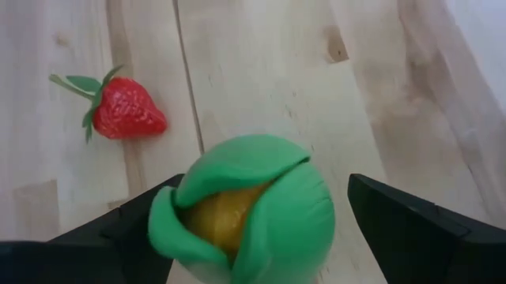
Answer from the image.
After a 90-degree counterclockwise rotation of the image, is the toy strawberry at (126, 110) positioned above or below the yellow core at (245, 205)?
Options: below | above
below
If the yellow core at (245, 205) gets picked up only if it is not closer to the camera than the toy strawberry at (126, 110), does the yellow core at (245, 205) get picked up?
Options: yes | no
no
Sorting the yellow core at (245, 205) and the toy strawberry at (126, 110) by pixel row counted from the top, smallest first, which ends up first in the list: the yellow core at (245, 205) or the toy strawberry at (126, 110)?
Options: the toy strawberry | the yellow core
the toy strawberry
Cutting a strip off one side of this photo to lose the toy strawberry at (126, 110) but keep the yellow core at (245, 205), which side should I cut, left or right?
Options: left | right
left
